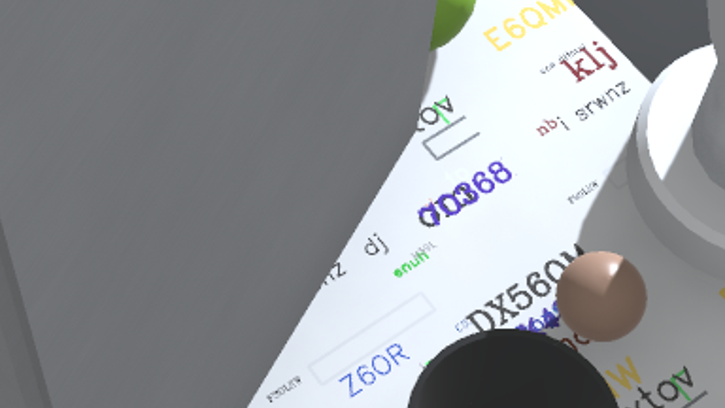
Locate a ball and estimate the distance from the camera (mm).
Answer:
(601, 297), 745 mm

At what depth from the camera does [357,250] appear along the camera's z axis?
0.792 metres

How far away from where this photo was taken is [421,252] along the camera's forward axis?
0.793m

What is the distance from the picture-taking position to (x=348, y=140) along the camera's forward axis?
694mm

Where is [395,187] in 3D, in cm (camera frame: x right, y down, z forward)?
(1.5, -0.8, 80.8)

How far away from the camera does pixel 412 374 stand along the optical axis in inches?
30.09

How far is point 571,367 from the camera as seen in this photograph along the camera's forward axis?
0.679 meters

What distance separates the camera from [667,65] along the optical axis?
33.51 inches

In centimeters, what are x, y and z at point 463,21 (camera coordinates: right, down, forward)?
(4.8, -8.7, 81.4)

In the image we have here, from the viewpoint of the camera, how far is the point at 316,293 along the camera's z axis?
30.67 inches

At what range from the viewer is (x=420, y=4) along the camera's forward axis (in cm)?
70.2
